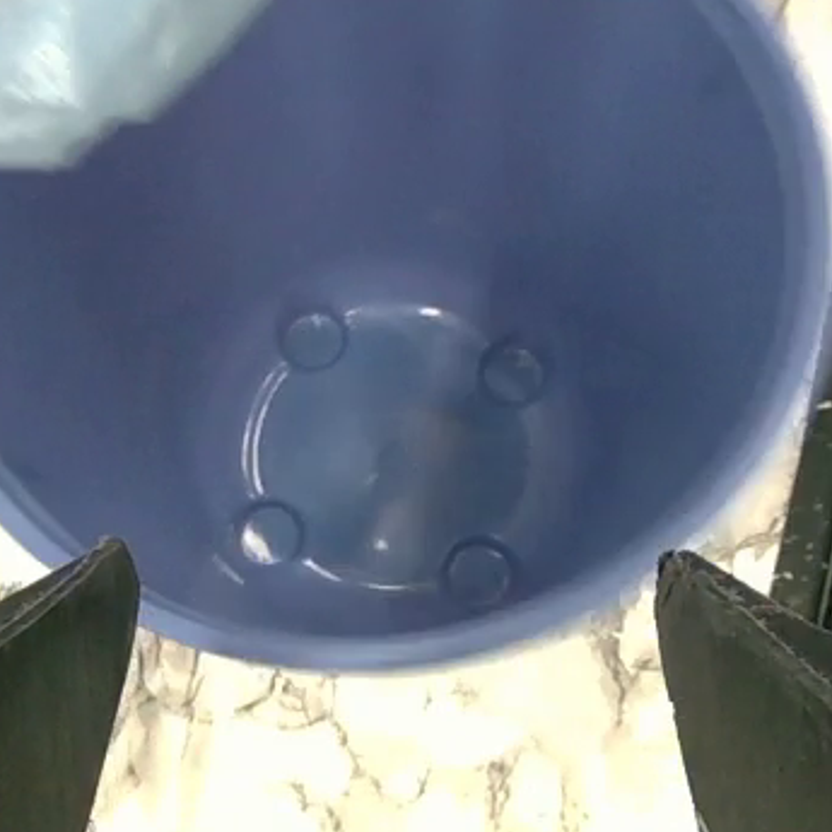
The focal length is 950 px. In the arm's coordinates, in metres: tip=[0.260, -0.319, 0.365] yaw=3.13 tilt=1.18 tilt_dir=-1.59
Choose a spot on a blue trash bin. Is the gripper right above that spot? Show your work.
Blue trash bin: at (418, 331)
Going straight down, the gripper lands at: (394, 631)
Offset right in the image ≈ 0.010 m
Offset up in the image ≈ 0.189 m
Image right, in the arm's axes = (cos(yaw), sin(yaw)) = (cos(3.13), sin(3.13)) = (-1.000, 0.012)
Image up, in the arm's axes = (-sin(yaw), cos(yaw)) = (-0.012, -1.000)
Move = offset right × image right + offset up × image up = 0.010 × (-1.000, 0.012) + 0.189 × (-0.012, -1.000) = (-0.012, -0.189) m
New position = tip + move = (0.260, -0.319) + (-0.012, -0.189) = (0.248, -0.508) m
Distance to move = √((-0.012)² + (-0.189)²) = 0.189 m
Lined up (within 0.02 m)? 0.189 ≥ 0.02, so no
